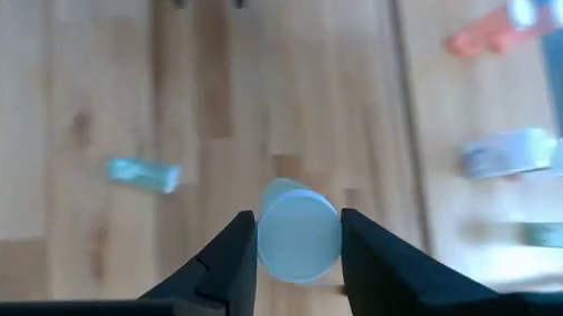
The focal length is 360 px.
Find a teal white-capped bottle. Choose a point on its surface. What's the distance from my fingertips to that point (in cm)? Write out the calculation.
Where the fingertips would meet: at (300, 225), depth ≈ 10.9 cm
Teal white-capped bottle: at (144, 174), depth ≈ 34.2 cm
Ahead = object depth - fingertip depth = 34.2 - 10.9 = 23.3 cm
Right of the fingertips ≈ -12.7 cm
Down from the fingertips ≈ -1.0 cm
Total distance = √(ahead² + right² + down²) = √(23.3² + (-12.7)² + (-1.0)²) = 26.6 cm
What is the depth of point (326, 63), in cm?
45.8
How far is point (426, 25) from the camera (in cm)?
32.8
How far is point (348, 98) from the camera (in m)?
0.462
